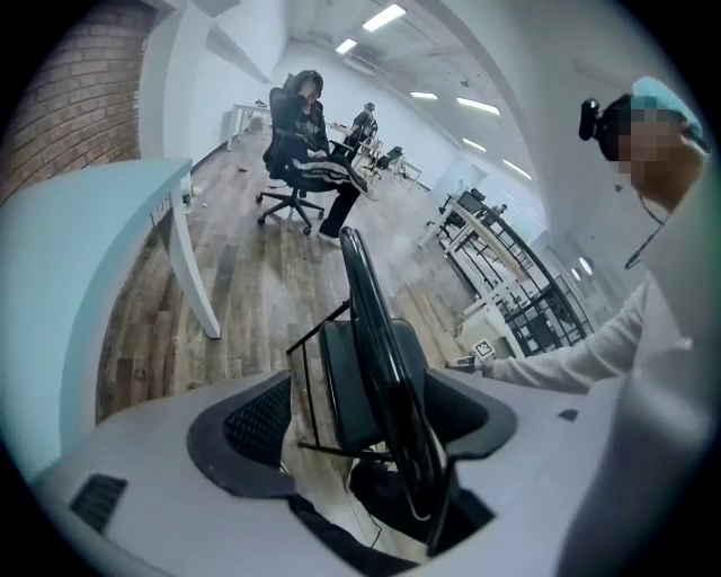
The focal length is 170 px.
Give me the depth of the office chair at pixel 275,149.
97 centimeters.
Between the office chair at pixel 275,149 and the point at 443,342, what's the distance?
208 centimeters.
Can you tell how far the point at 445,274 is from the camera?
226 centimeters.
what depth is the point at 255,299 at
89 centimeters.
